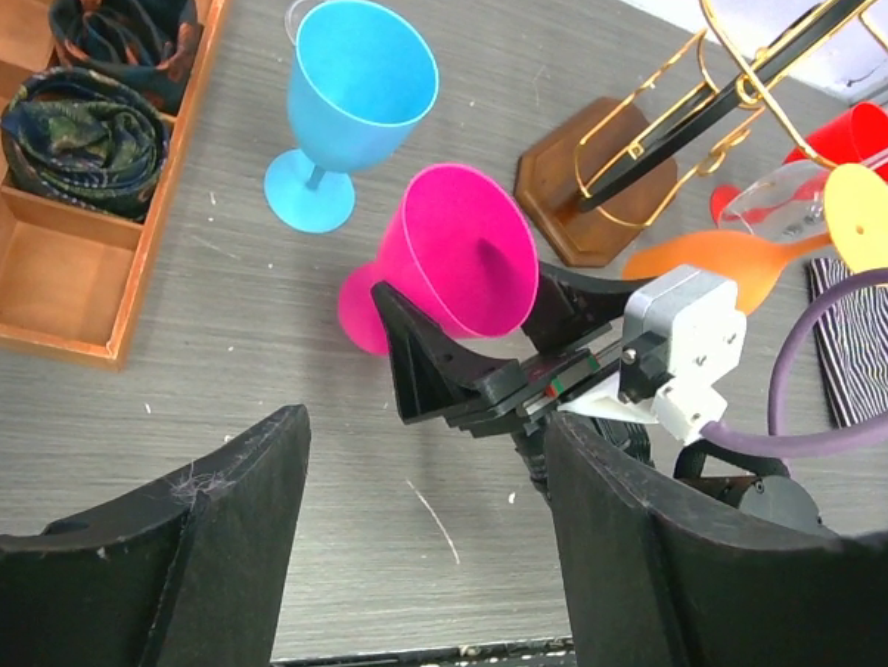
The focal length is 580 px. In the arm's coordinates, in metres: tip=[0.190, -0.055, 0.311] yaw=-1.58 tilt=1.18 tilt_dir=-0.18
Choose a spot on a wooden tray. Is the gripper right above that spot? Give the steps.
Wooden tray: at (55, 272)
Going straight down, the gripper lands at: (267, 476)
Gap right in the image ≈ -0.153 m
Gap up in the image ≈ 0.129 m
Image right, in the arm's axes = (cos(yaw), sin(yaw)) = (cos(-1.58), sin(-1.58)) = (-0.009, -1.000)
Image up, in the arm's axes = (-sin(yaw), cos(yaw)) = (1.000, -0.009)
Move = gap right × image right + gap up × image up = -0.153 × (-0.009, -1.000) + 0.129 × (1.000, -0.009) = (0.130, 0.152) m
New position = tip + move = (0.190, -0.055) + (0.130, 0.152) = (0.320, 0.097) m
Length of the move = √(0.130² + 0.152²) = 0.200 m
Lined up (within 0.02 m)? 0.200 ≥ 0.02, so no
